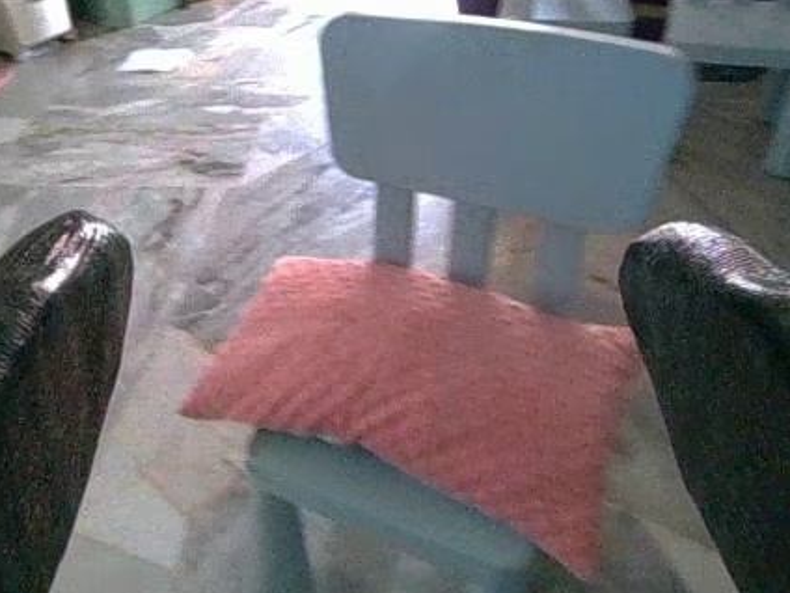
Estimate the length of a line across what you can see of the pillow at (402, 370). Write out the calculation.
Actual size ≈ 38.2 cm
Opposite edges: (249, 309), (609, 453)
Apparent size = √((609 - 249)² + (453 - 309)²) = 388 px
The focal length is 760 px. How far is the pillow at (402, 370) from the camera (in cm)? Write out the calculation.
Distance from the camera = focal length · actual size / apparent size = 760 · 38.2 / 388 = 74.8 cm
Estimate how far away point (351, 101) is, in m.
0.792
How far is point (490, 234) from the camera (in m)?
0.793
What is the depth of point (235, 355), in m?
0.779
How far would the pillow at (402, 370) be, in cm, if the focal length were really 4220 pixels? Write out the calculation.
Distance from the camera = focal length · actual size / apparent size = 4220 · 38.2 / 388 = 415.5 cm
